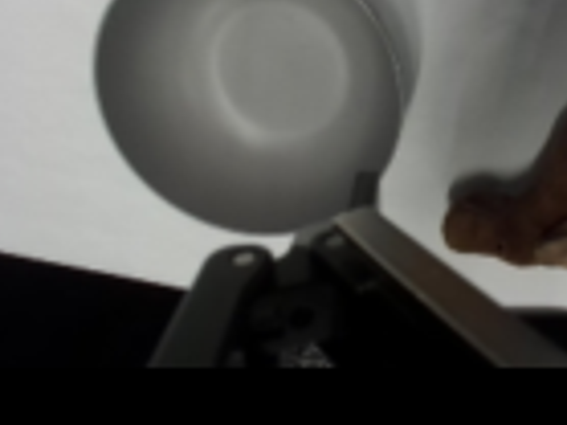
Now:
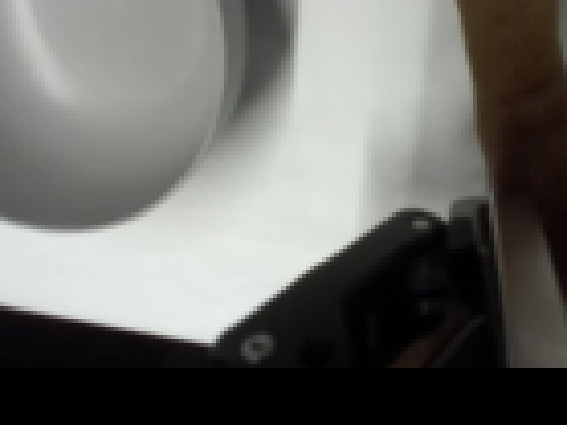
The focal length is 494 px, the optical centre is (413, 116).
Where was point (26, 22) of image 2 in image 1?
[213, 80]
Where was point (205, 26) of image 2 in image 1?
[348, 94]
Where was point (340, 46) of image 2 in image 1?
[441, 115]
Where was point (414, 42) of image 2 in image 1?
[492, 117]
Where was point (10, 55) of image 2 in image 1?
[201, 104]
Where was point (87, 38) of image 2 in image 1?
[257, 95]
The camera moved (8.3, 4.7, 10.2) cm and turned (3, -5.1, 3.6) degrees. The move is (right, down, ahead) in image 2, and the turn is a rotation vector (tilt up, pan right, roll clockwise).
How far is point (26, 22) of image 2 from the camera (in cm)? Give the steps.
In image 1: (213, 80)
Lens distortion: small
Corrected for the turn = (213, 80) rotated by (-3, 5.1, -3.6) degrees = (262, 117)
Shift in x = 262 − 26 = 236 px
Pixels from centre = 262 − 413 = -151 px
Depth = (focal length × move right − pixels from centre × move ahead) ÷ shift = (494 × 8.3 − (-151) × 10.2) ÷ 236 = (4100.2 − (-1540.2)) ÷ 236 = 5640.4 ÷ 236 = 23.9 cm
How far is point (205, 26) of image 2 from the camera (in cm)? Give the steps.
In image 1: (348, 94)
Lens distortion: small
Corrected for the turn = (348, 94) rotated by (-3, 5.1, -3.6) degrees = (392, 123)
Shift in x = 392 − 205 = 187 px
Pixels from centre = 392 − 413 = -21 px
Depth = (focal length × move right − pixels from centre × move ahead) ÷ shift = (494 × 8.3 − (-21) × 10.2) ÷ 187 = (4100.2 − (-214.2)) ÷ 187 = 4314.4 ÷ 187 = 23.1 cm
